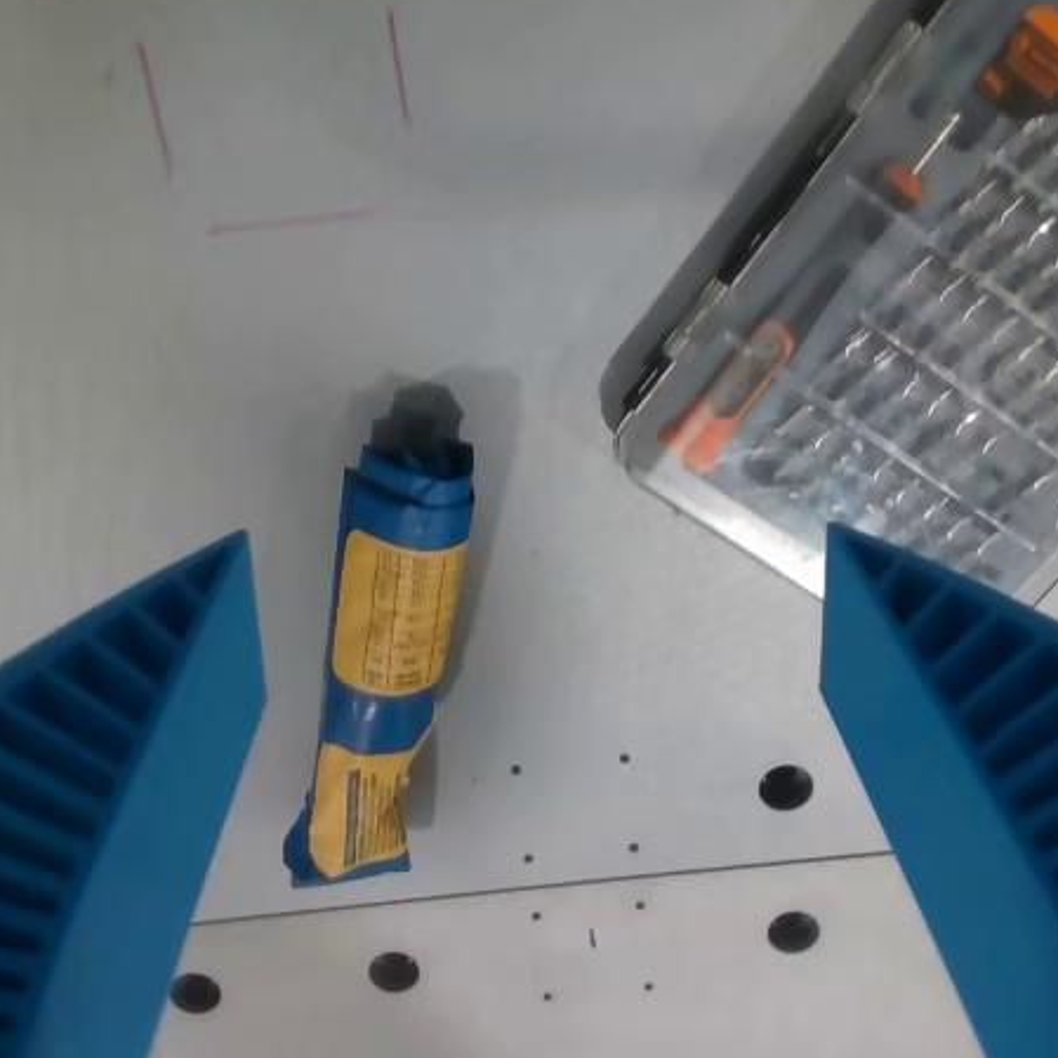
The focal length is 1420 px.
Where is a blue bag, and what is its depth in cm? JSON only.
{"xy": [387, 665], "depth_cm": 41.2}
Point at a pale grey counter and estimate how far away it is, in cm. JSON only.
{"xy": [74, 321], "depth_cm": 40.0}
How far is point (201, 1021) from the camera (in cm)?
51.5
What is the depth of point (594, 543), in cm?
43.3
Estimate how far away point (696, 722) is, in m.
0.462
